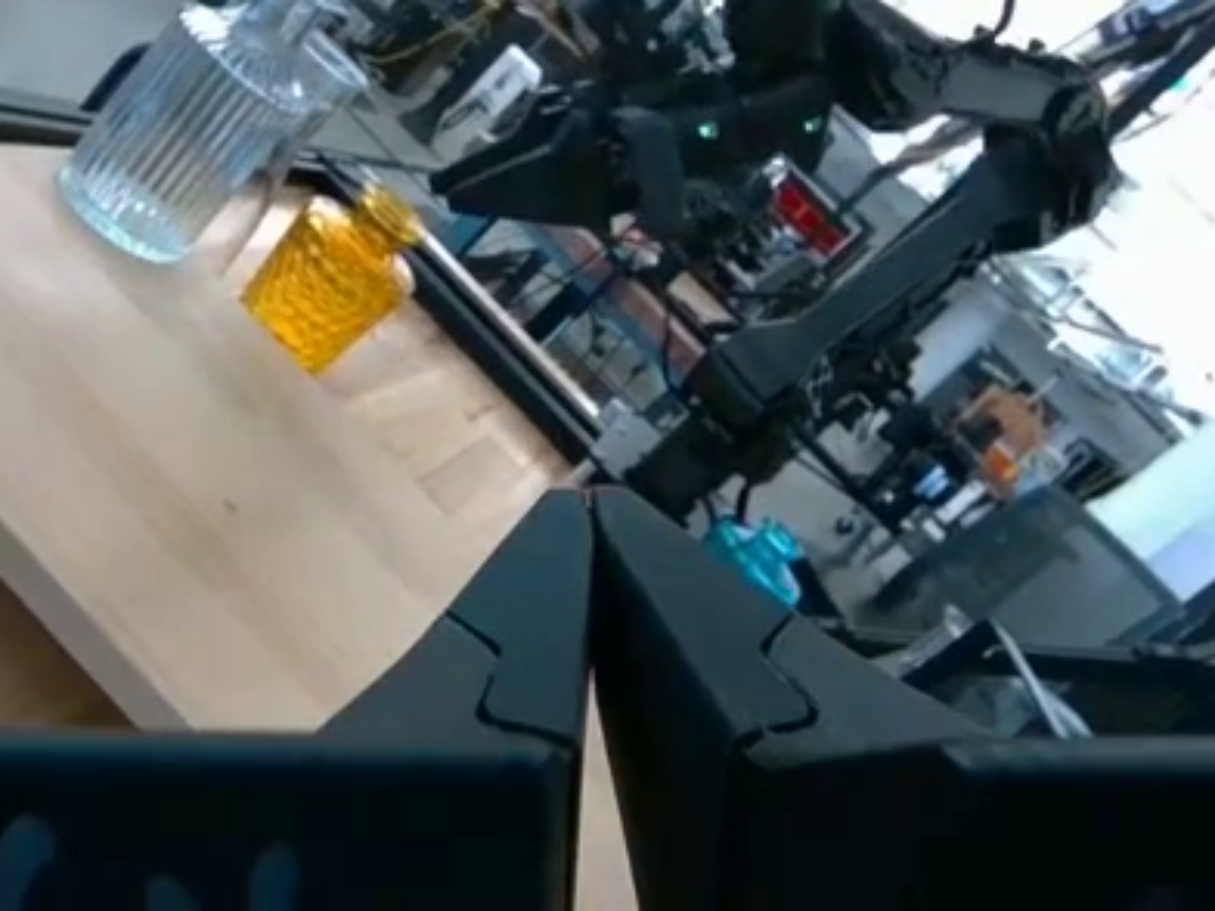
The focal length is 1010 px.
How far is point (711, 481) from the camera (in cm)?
75.0
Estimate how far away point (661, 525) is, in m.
0.093
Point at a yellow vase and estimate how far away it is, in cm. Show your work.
Pixel: (330, 286)
Endpoints: (294, 224), (384, 314)
Size in pixels = sqrt((384 - 294)**2 + (314 - 224)**2) = 127 px
Physical size ~ 6.6 cm
Distance from the camera = focal length * physical size / size in pixels = 1010 * 6.6 / 127 = 52.5 cm
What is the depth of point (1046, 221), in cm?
68.9
